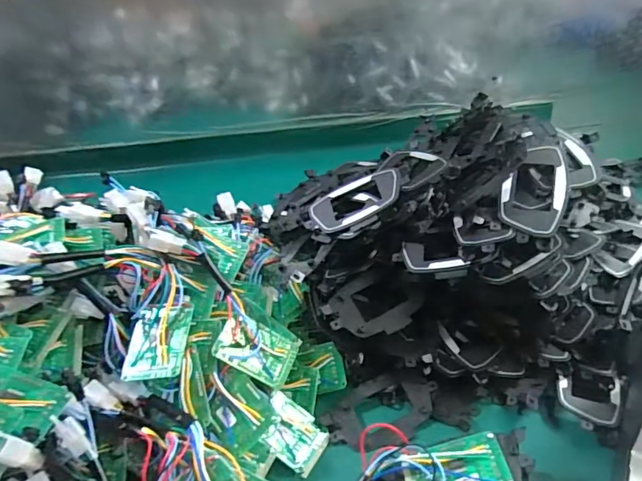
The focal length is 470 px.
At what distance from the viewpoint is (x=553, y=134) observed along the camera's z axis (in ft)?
1.57

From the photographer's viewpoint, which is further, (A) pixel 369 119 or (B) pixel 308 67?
(B) pixel 308 67

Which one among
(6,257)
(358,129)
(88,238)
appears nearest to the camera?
(6,257)

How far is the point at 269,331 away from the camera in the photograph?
47.4cm

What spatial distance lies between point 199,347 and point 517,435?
0.956 feet

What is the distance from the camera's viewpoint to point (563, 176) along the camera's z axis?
41.9cm

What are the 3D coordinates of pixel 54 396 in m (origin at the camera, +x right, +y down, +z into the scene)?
(-0.212, 0.125, 0.414)

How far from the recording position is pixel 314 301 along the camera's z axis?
51.2 cm

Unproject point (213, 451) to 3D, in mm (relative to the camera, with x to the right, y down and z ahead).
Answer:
(-85, 173, 406)

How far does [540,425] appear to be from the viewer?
433 mm

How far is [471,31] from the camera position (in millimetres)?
1482

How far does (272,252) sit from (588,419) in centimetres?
37.1

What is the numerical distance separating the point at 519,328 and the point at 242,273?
0.31 m

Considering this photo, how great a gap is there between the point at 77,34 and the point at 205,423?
1.21 metres

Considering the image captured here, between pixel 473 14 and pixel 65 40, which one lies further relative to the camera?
pixel 473 14

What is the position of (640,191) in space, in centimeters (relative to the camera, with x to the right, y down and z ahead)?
(53.9, -8.2, 72.8)

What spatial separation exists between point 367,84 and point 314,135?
32.3 centimetres

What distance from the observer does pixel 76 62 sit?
1.23 m

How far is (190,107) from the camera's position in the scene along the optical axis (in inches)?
48.85

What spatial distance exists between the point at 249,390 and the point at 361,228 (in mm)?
184

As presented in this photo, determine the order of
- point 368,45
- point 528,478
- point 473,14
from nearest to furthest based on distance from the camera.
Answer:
point 528,478 → point 368,45 → point 473,14

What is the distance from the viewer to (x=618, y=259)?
493 mm

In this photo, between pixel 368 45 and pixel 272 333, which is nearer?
pixel 272 333
